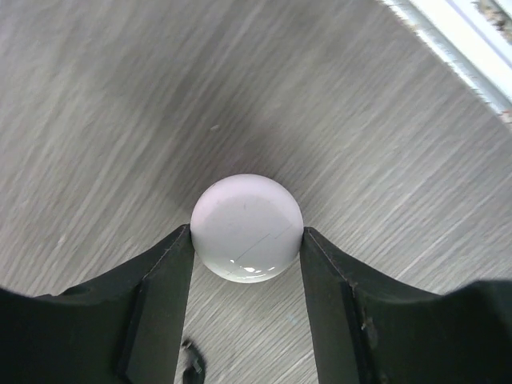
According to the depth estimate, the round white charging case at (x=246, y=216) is 13.1 centimetres from the camera.
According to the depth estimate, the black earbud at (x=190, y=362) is 18.7 centimetres from the camera.
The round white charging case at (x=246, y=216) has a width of 4.9 centimetres.
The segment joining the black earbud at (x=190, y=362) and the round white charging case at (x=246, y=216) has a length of 11.3 centimetres.
